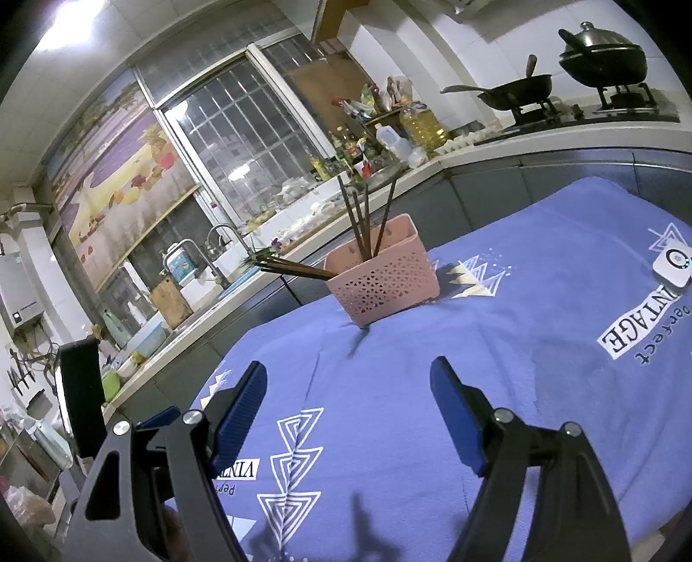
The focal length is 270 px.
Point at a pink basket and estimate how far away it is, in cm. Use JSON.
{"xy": [397, 279], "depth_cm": 40.1}
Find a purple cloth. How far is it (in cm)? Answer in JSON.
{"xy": [359, 473], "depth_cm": 23.3}
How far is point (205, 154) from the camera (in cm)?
131.6
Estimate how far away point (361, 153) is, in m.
1.29
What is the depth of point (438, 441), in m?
0.22
